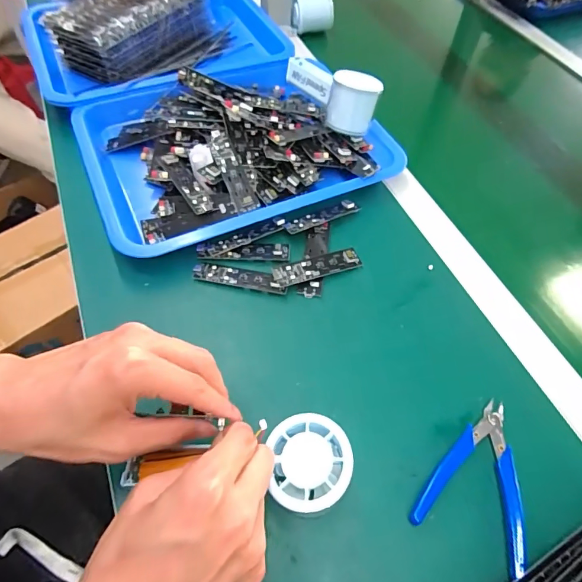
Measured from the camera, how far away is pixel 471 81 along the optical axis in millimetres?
1245

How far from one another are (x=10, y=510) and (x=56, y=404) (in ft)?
1.03

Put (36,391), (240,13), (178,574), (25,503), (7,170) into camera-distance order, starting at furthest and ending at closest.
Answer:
(7,170)
(240,13)
(25,503)
(36,391)
(178,574)

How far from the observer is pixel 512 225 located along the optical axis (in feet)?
4.42

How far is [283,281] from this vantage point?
15.63 inches

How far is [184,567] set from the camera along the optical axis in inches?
8.02

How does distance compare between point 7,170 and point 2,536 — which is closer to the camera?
point 2,536

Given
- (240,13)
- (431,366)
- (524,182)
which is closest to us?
(431,366)

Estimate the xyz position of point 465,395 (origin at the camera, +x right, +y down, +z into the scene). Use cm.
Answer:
(14.9, 8.9, 35.0)

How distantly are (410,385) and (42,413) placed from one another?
26.6 centimetres

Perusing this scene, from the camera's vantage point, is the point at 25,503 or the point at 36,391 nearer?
the point at 36,391

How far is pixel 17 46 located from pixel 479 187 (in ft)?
4.69

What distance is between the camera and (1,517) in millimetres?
437

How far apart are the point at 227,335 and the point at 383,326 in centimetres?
14.5

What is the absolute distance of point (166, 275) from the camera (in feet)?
1.37

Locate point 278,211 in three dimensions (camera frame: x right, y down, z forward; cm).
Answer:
(-1.1, -8.2, 42.1)

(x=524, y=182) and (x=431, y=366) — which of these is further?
(x=524, y=182)

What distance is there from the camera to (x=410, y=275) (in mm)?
422

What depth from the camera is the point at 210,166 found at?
42.1 cm

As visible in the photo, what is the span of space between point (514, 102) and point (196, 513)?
139.3 cm

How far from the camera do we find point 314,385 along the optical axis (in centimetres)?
36.5

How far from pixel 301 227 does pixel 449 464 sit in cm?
25.3

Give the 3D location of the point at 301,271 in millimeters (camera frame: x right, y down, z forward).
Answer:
(11, -20, 404)
